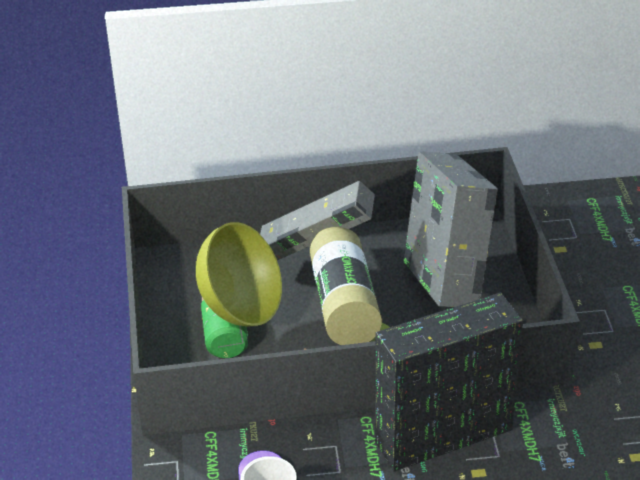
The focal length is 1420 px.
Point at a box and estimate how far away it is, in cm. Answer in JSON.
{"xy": [318, 218], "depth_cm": 206.3}
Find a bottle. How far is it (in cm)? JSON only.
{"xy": [344, 286], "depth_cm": 193.4}
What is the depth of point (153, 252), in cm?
221.7
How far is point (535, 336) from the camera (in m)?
1.917
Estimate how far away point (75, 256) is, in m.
3.575
